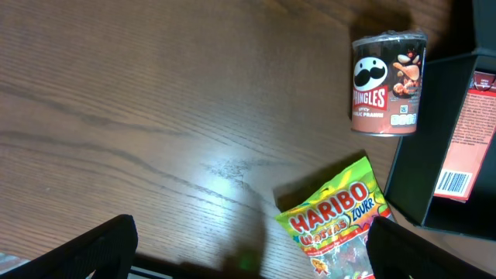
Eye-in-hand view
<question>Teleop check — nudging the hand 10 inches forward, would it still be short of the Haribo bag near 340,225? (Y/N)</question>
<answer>N</answer>
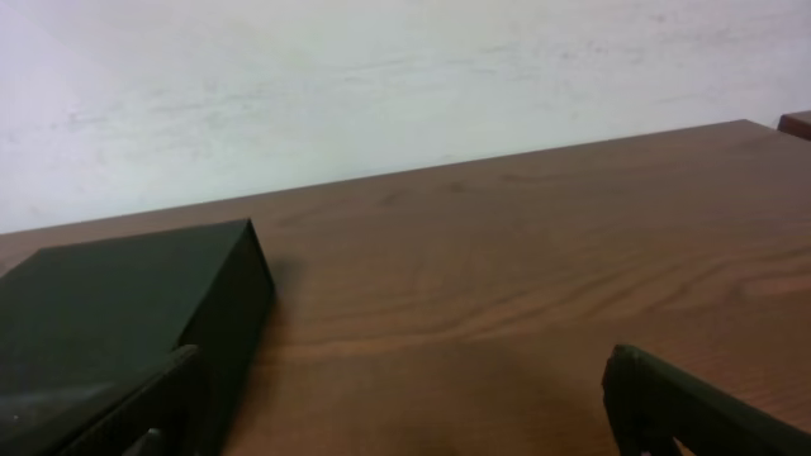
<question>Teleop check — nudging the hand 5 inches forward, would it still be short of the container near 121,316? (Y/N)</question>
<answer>Y</answer>
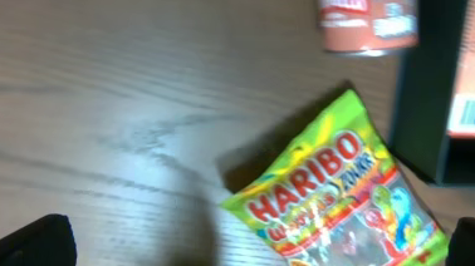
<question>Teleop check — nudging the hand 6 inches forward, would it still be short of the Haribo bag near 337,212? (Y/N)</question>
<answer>Y</answer>
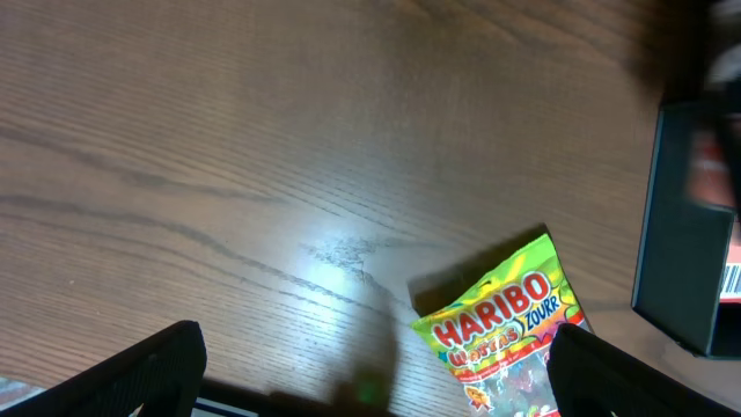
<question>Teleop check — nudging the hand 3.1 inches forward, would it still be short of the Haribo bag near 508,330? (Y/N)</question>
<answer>Y</answer>
